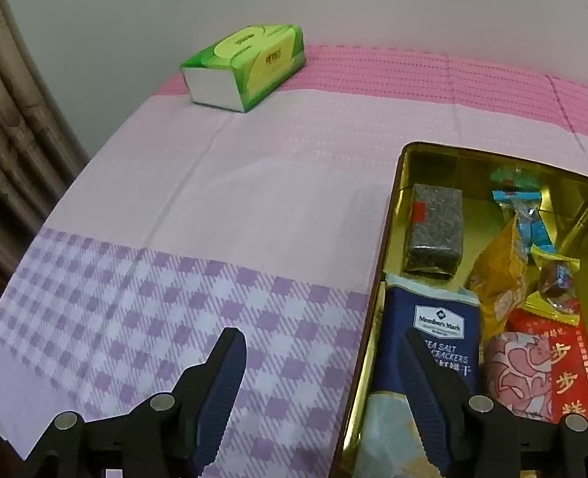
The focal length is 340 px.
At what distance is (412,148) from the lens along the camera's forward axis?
0.229m

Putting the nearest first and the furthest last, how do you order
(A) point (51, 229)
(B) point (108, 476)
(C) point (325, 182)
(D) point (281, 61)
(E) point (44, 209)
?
(B) point (108, 476), (C) point (325, 182), (A) point (51, 229), (D) point (281, 61), (E) point (44, 209)

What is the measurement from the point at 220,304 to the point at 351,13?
43.5 cm

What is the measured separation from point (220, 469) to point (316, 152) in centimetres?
26.9

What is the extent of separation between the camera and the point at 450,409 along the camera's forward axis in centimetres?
7.1

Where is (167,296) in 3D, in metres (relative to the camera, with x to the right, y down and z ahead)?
(-0.094, 0.042, 0.242)

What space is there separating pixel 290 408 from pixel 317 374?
26 mm

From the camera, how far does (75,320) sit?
9.58 inches

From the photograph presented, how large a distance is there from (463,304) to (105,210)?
32.9cm

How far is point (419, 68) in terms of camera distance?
1.288ft

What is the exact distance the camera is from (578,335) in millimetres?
156

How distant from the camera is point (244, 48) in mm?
353

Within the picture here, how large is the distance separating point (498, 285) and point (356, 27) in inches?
16.90

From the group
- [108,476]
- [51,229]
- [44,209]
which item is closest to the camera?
[108,476]

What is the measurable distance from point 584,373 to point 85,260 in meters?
0.403

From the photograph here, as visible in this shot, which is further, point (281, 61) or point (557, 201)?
point (281, 61)

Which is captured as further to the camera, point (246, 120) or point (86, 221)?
point (246, 120)

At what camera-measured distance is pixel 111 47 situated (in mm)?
564

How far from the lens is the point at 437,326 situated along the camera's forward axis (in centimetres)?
16.3

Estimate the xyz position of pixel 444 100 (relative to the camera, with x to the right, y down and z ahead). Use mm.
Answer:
(170, -160, 345)

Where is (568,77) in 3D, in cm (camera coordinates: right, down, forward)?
(40.2, -24.7, 34.7)

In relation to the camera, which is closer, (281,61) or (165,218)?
(165,218)

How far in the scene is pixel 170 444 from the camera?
0.214 feet
